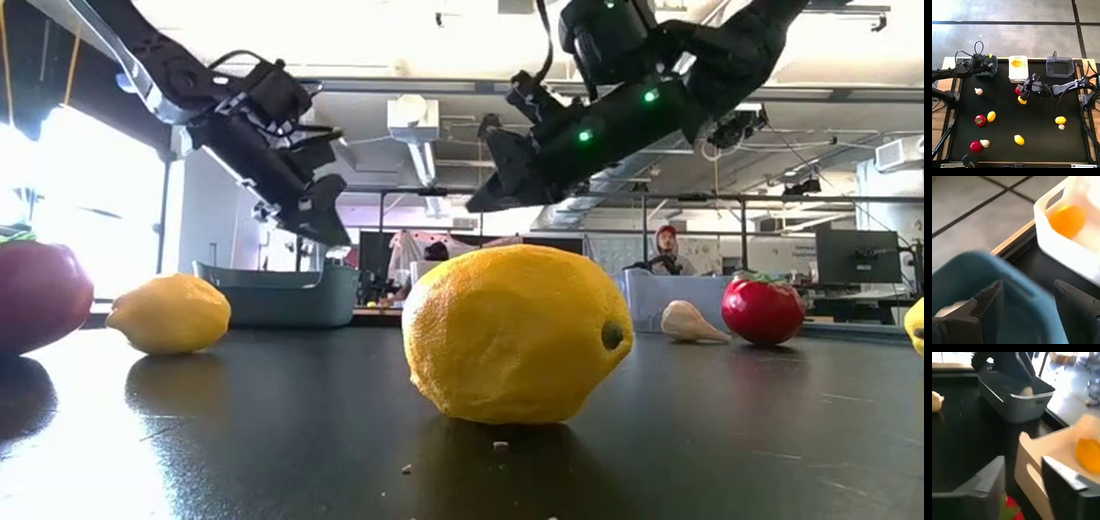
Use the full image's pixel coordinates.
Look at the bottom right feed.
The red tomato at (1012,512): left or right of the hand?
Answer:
left
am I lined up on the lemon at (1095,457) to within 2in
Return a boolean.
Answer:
false
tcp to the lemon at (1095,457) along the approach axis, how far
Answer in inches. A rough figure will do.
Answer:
5in
